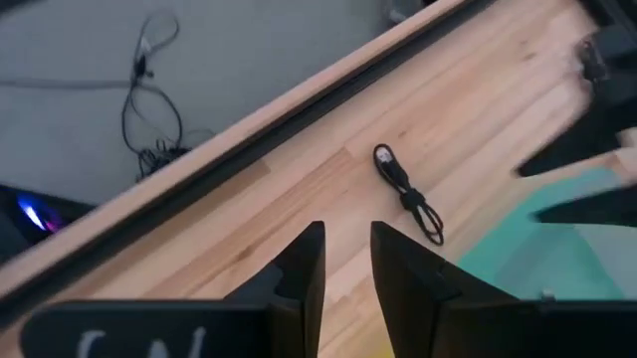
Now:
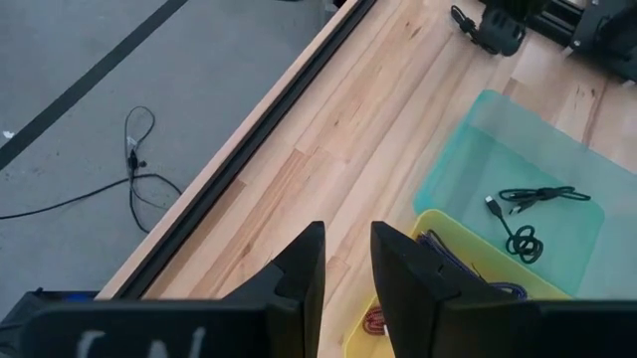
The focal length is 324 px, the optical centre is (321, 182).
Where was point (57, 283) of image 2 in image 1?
[16, 168]
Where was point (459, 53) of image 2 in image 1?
[569, 101]
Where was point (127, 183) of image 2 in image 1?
[127, 89]
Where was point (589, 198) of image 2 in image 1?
out of view
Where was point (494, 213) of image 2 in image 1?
hidden
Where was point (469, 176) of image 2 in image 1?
[530, 254]
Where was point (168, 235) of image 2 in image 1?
[153, 202]
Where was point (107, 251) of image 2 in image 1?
[82, 153]
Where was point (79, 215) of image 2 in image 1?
[63, 104]
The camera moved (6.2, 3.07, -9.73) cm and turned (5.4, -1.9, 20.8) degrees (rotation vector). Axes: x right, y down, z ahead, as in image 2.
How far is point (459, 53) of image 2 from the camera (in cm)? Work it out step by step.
In image 1: (569, 101)
Lens distortion: small
With the camera's turn undone = (569, 101) rotated by (-5.4, 1.9, -20.8) degrees = (538, 47)
Shift in x = 538 - 459 = 79 px
Pixels from centre = 538 - 321 = 217 px
Depth = (focal length * move right - pixels from centre * move ahead) / shift = (324 * 6.2 - 217 * (-9.73)) / 79 = (2008.8 - (-2111.41)) / 79 = 4120.21 / 79 = 52.2 cm
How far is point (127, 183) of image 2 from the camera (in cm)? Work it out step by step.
In image 1: (127, 89)
Lens distortion: small
With the camera's turn undone = (127, 89) rotated by (-5.4, 1.9, -20.8) degrees = (129, 192)
Shift in y = 192 - 183 = 9 px, too small to triangulate
Depth by eye ~ 123.2 cm
